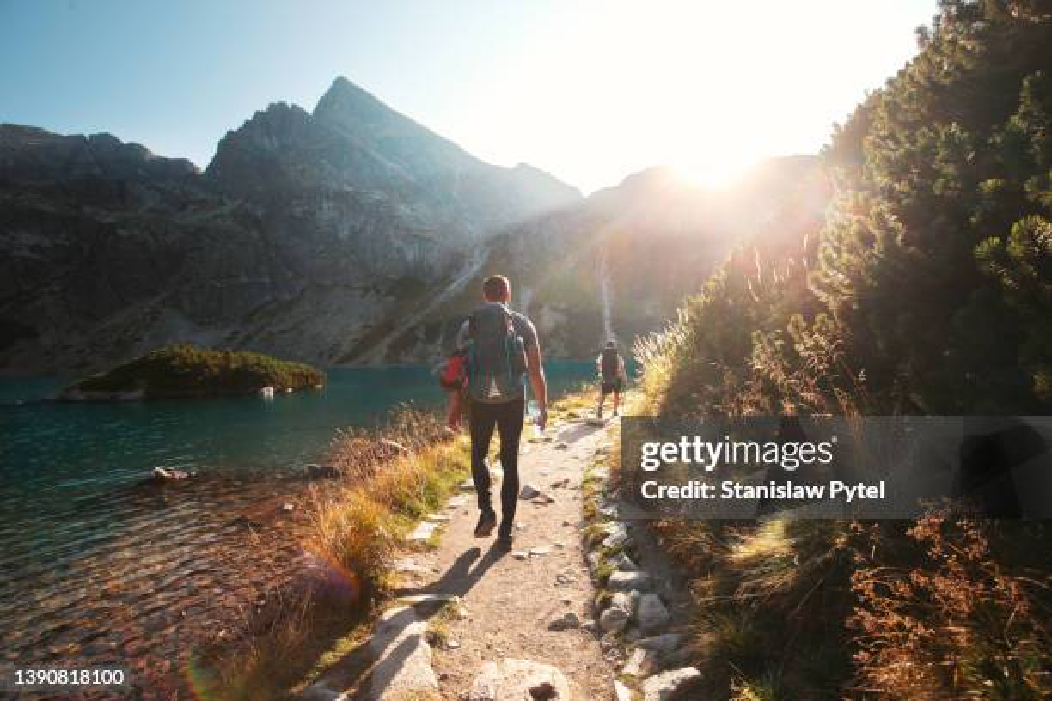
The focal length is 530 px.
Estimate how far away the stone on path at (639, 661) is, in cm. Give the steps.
Edge pixels: (624, 663), (656, 663)
True size ≈ 26.1 cm
Apparent size = 656 - 624 = 32 px
Depth = focal length · true size / apparent size = 530 · 26.1 / 32 = 432.3 cm
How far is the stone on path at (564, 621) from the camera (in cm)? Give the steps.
Edge pixels: (548, 625), (580, 620)
True size ≈ 32.2 cm
Apparent size = √((580 - 548)² + (625 - 620)²) = 32 px
Depth = focal length · true size / apparent size = 530 · 32.2 / 32 = 533.3 cm
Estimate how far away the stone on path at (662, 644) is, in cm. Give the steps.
Edge pixels: (637, 644), (681, 642)
True size ≈ 38.1 cm
Apparent size = √((681 - 637)² + (644 - 642)²) = 44 px
Depth = focal length · true size / apparent size = 530 · 38.1 / 44 = 458.9 cm
